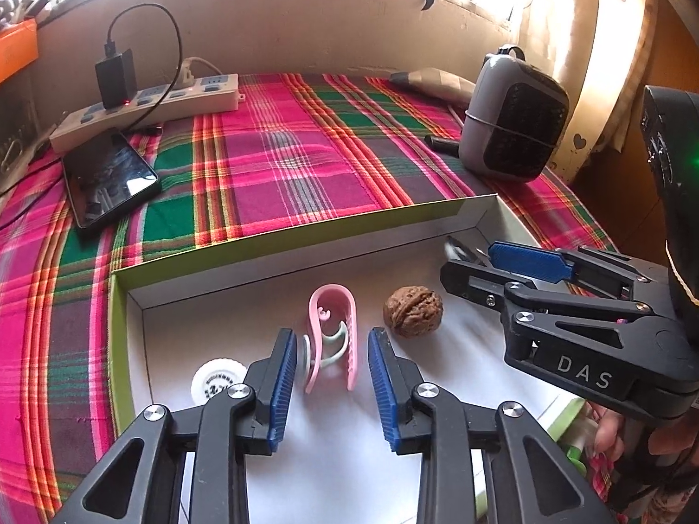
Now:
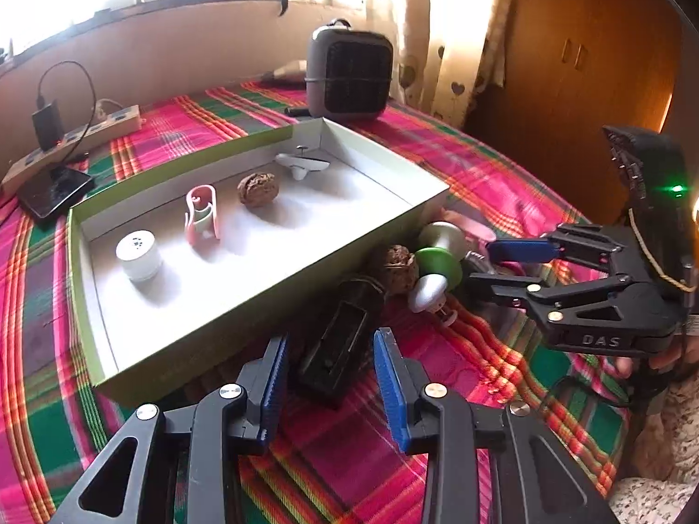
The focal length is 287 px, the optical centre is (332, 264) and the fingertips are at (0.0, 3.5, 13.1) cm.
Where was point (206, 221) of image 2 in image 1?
[336, 358]
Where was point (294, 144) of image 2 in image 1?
[456, 224]
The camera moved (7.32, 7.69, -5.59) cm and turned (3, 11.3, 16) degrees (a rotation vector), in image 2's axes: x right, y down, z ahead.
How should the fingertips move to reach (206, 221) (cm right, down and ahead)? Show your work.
Match in image 1: (336, 358)
Lens distortion: small
Corrected for the turn = (336, 358) rotated by (-3, -11.3, -16) degrees = (308, 379)
Shift in y = 379 - 221 = 158 px
Pixels from centre = 379 - 264 = 115 px
Depth = (focal length × move down - pixels from centre × move ahead) / shift = (287 × 7.69 - 115 × (-5.59)) / 158 = (2207.03 - (-642.85)) / 158 = 2849.88 / 158 = 18.0 cm
Right of the camera ≈ -8.6 cm
Down from the camera ≈ -2.9 cm
From the fingertips = (right, down, depth) - fingertips = (-8.6, -2.9, 18.0) - (0.0, 3.5, 13.1) = (-8.6, -6.4, 4.9) cm
Is that point where the fingertips would close? no
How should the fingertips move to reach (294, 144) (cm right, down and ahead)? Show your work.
Match in image 1: (456, 224)
Lens distortion: too large to triangulate
Estimated depth ≈ 25.5 cm
Right of the camera ≈ -3.6 cm
Down from the camera ≈ -11.4 cm
From the fingertips = (right, down, depth) - fingertips = (-3.6, -11.4, 25.5) - (0.0, 3.5, 13.1) = (-3.6, -14.9, 12.4) cm
Is that point where the fingertips would close? no
